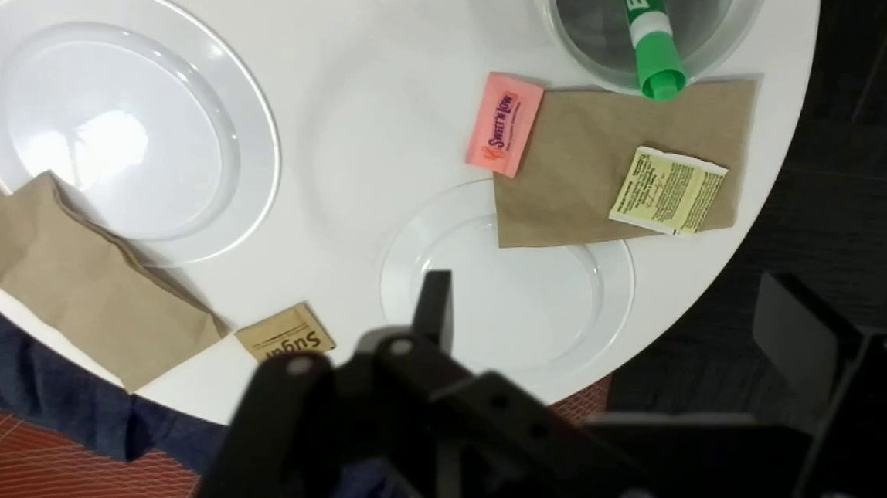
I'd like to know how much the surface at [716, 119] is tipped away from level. about 2°
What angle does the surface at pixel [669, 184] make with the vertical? about 88°
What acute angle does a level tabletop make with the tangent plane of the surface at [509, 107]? about 5°
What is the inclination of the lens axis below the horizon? about 59°
